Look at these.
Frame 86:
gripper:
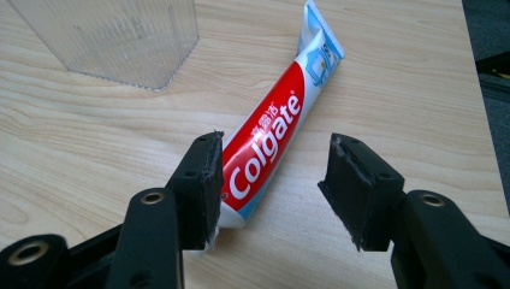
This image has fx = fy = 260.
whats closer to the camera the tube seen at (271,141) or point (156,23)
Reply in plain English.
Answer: Between the tube seen at (271,141) and point (156,23), the lens is nearest to the tube seen at (271,141).
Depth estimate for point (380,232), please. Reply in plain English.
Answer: From the viewpoint of this photo, point (380,232) is 0.079 m away.
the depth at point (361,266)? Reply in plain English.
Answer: In this image, the depth of point (361,266) is roughly 0.141 m.
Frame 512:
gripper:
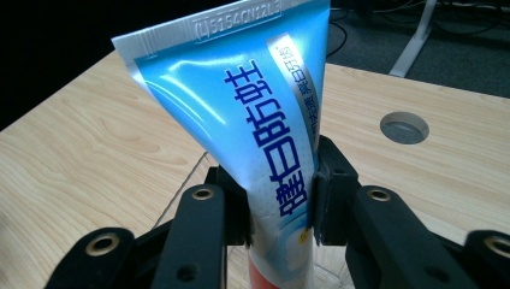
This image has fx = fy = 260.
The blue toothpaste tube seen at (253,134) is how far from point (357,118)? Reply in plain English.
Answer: Measured point to point, point (357,118) and the blue toothpaste tube seen at (253,134) are 0.270 m apart.
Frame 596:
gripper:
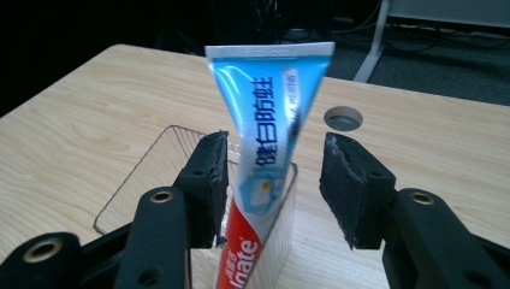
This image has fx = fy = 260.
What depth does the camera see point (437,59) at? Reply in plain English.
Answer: From where the picture was taken, point (437,59) is about 1.412 m away.
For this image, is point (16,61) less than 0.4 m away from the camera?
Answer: no
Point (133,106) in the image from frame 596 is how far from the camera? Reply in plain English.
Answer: The distance between the lens and point (133,106) in the image from frame 596 is 0.427 m.
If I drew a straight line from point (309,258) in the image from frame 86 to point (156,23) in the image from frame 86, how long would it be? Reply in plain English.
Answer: The distance separating point (309,258) in the image from frame 86 and point (156,23) in the image from frame 86 is roughly 0.184 m.
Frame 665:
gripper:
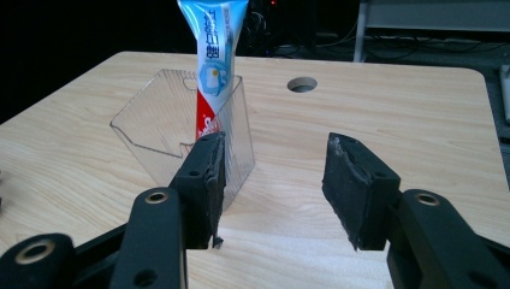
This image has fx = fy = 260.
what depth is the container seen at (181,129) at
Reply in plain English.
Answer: The distance from the camera to the container seen at (181,129) is 0.334 m.
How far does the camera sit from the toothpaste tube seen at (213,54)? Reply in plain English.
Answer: The range from the camera to the toothpaste tube seen at (213,54) is 0.213 m.
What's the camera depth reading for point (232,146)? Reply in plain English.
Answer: From where the picture was taken, point (232,146) is about 0.261 m away.
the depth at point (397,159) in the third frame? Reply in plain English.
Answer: Seen from the camera, point (397,159) in the third frame lies at a depth of 0.294 m.
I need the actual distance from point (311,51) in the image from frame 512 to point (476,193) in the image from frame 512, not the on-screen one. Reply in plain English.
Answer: Point (311,51) in the image from frame 512 and point (476,193) in the image from frame 512 sit about 0.250 m from each other.
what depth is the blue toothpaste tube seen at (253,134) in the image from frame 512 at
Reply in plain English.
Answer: The depth of the blue toothpaste tube seen at (253,134) in the image from frame 512 is 0.075 m.
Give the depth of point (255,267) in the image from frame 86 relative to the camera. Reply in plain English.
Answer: Point (255,267) in the image from frame 86 sits 0.142 m from the camera.
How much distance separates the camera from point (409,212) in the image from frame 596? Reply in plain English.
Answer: Point (409,212) in the image from frame 596 sits 0.064 m from the camera.
